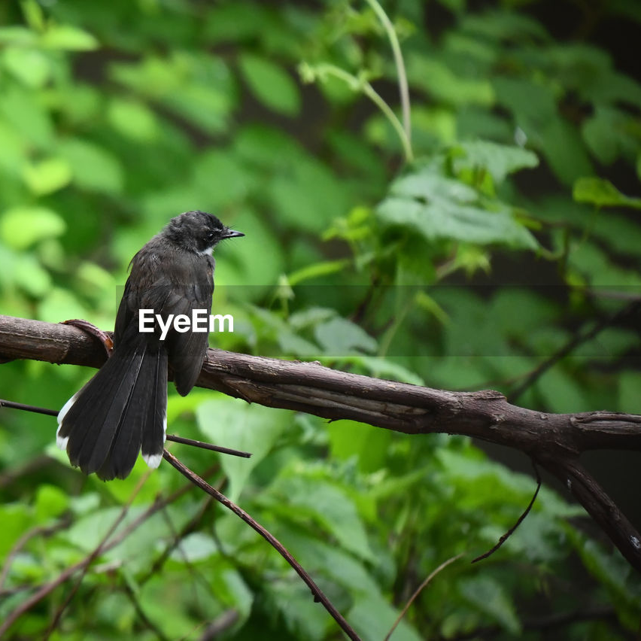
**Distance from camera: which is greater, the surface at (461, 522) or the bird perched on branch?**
The surface at (461, 522)

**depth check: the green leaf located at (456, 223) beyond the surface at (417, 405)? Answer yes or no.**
Yes

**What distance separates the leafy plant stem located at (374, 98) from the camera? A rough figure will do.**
~0.71 meters

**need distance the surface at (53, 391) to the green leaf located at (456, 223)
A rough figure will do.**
~0.47 meters

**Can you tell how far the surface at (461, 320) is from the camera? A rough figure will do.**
~0.98 meters

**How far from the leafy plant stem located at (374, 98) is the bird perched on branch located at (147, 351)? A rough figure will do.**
~0.31 meters

